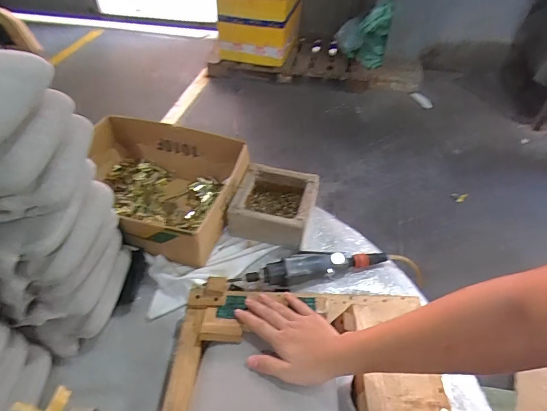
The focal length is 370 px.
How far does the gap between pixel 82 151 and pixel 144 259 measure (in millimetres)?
271

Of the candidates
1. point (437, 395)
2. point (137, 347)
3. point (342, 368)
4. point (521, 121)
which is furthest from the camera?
point (521, 121)

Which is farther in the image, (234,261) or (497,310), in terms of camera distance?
(234,261)

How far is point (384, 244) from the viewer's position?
181.2 cm

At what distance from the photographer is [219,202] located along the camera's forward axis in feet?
2.465

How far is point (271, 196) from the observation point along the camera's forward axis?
0.887 meters

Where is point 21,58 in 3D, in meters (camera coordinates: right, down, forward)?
(-0.327, -0.190, 0.483)

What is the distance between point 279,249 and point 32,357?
0.461m

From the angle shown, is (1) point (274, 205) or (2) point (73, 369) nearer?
(2) point (73, 369)

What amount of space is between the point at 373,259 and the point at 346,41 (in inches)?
85.71

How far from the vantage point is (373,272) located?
2.469 feet

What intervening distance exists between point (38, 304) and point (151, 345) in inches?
7.40

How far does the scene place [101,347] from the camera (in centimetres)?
63.4

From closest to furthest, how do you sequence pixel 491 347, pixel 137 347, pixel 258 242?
pixel 491 347
pixel 137 347
pixel 258 242

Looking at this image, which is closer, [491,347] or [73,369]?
[491,347]

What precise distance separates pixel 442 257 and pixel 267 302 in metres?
1.437

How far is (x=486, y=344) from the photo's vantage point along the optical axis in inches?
14.82

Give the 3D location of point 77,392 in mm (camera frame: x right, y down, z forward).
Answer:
(-326, 309, 618)

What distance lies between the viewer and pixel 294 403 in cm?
51.2

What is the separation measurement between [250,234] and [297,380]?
0.337m

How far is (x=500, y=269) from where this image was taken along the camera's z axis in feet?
5.881

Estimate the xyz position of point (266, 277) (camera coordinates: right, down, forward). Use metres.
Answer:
(-0.013, 0.139, 0.715)

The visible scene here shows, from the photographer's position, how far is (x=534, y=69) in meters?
2.174
